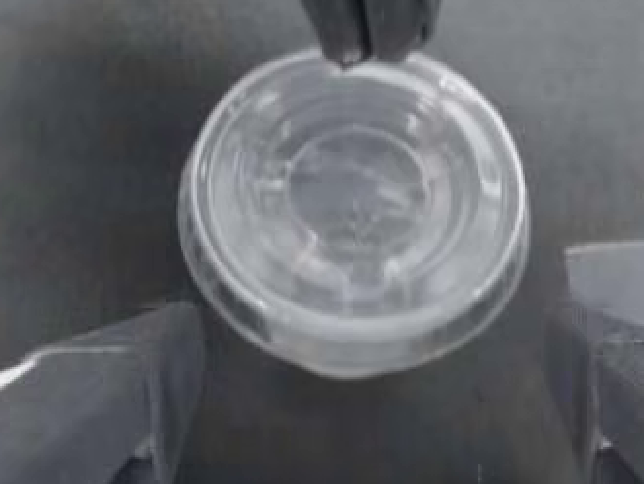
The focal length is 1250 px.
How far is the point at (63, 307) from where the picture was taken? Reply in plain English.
The distance between the lens and the point at (63, 307) is 17.8 centimeters.
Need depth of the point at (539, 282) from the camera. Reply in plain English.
In this image, the depth of the point at (539, 282) is roughly 18.3 centimeters.
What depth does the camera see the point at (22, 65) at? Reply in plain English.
The point at (22, 65) lies at roughly 19.5 centimeters from the camera.
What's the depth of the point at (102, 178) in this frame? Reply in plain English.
The z-distance from the camera to the point at (102, 178) is 18.7 centimeters.
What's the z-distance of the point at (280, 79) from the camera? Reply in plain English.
The camera sees the point at (280, 79) at a depth of 17.6 centimeters.
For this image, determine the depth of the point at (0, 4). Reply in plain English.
The scene depth at the point at (0, 4) is 20.0 centimeters.
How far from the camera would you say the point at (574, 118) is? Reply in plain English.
The range from the camera to the point at (574, 118) is 19.5 centimeters.
